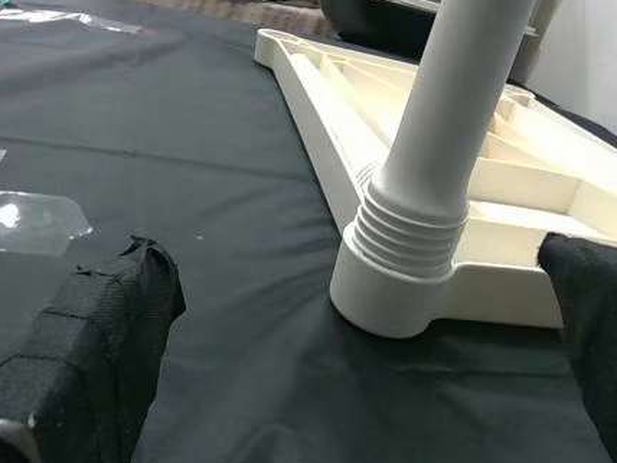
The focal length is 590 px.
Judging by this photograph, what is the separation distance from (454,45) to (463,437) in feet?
0.507

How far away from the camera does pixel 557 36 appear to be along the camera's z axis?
0.995 m

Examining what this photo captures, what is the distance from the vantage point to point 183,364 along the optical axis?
0.237 metres

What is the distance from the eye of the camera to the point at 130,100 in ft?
1.604

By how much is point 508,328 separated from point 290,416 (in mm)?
142

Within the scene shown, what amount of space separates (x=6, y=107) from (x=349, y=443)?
13.68 inches

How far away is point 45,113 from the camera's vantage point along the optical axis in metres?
0.426

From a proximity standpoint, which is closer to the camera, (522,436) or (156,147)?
(522,436)

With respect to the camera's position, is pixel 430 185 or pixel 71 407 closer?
pixel 71 407

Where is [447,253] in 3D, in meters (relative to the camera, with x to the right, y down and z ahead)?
(0.063, 0.010, 0.265)

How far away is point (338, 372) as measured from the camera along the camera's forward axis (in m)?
0.252

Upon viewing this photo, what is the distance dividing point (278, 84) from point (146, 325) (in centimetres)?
57.5

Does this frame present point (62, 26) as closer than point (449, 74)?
No

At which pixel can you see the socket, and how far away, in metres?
(398, 270), 0.263 metres

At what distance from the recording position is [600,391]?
87 mm

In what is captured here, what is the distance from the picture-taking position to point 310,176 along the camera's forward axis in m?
0.431

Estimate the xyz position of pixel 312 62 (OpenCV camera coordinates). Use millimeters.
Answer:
(4, -193, 668)

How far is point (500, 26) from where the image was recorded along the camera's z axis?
0.222 m
